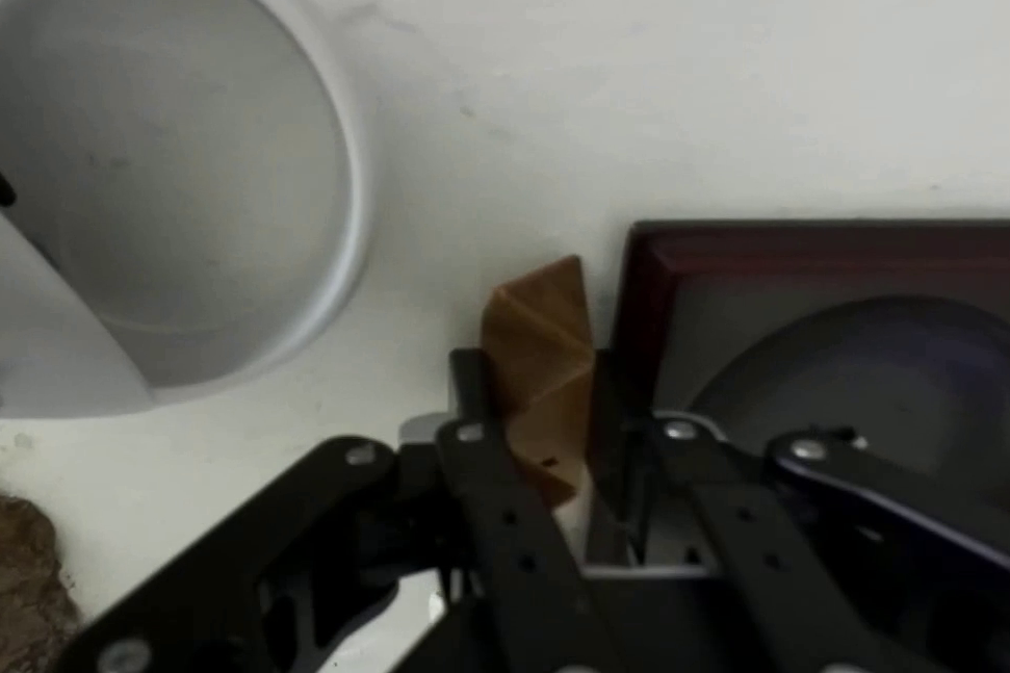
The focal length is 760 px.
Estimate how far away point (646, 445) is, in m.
0.13
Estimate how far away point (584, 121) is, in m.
0.15
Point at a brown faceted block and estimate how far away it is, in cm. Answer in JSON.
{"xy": [534, 317], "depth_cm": 15.3}
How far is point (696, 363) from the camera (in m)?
0.17
